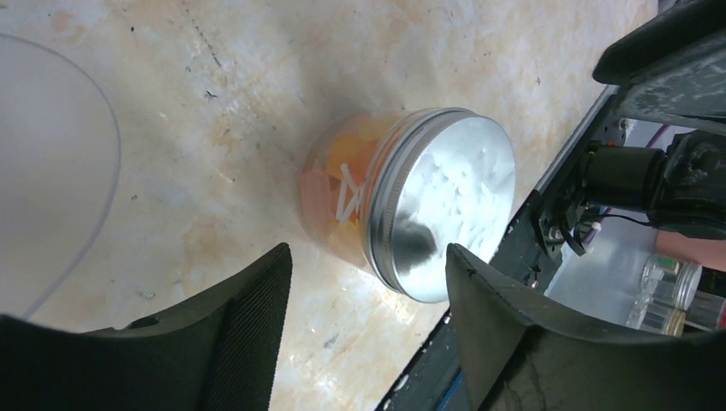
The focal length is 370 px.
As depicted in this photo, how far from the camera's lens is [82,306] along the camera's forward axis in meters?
0.14

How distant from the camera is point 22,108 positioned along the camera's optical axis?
11.4 cm

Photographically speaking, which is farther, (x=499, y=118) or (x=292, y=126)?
(x=499, y=118)

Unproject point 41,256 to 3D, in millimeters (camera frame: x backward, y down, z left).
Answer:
(-124, 17, 111)

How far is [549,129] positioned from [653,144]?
0.27 meters

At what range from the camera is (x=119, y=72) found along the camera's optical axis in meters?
0.13

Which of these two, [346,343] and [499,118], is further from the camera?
[499,118]

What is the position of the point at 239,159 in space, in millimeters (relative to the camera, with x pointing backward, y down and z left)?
(-161, -20, 56)

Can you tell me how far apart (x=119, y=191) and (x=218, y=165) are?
37 millimetres

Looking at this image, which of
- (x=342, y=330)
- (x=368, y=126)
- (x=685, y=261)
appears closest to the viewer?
(x=368, y=126)

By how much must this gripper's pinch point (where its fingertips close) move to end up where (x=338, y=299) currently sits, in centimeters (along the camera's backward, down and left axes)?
(-6.6, 3.5, 1.8)

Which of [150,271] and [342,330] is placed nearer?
[150,271]

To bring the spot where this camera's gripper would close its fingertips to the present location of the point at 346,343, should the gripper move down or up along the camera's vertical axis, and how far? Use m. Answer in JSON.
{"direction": "down", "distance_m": 0.065}

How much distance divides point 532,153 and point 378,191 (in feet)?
0.79

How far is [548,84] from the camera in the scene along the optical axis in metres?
0.32

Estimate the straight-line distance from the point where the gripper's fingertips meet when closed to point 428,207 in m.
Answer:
0.03

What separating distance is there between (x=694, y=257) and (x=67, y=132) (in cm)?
83.8

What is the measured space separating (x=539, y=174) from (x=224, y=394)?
33.2cm

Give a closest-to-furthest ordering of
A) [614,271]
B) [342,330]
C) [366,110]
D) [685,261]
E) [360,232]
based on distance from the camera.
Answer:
[360,232]
[366,110]
[342,330]
[614,271]
[685,261]

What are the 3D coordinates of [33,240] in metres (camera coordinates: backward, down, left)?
(-0.122, 0.012, 0.112)

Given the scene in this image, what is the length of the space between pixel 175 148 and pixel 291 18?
75 millimetres

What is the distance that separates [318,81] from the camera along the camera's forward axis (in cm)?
17.7

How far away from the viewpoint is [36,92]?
4.53 inches

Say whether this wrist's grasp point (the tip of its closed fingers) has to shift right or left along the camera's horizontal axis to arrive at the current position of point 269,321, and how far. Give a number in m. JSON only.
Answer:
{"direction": "left", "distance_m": 0.030}

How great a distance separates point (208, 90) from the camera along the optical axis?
5.78 inches

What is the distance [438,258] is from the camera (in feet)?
0.50

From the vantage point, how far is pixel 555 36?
0.31 m
